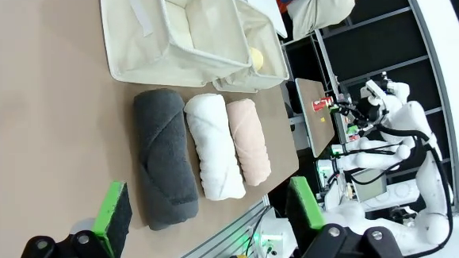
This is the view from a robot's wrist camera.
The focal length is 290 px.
Could you tell me how long the dark grey towel is in the real world? -> 20.6cm
In the real world, how wide is the dark grey towel? -> 7.8cm
The counter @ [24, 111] or the dark grey towel, which one's closer? -> the counter
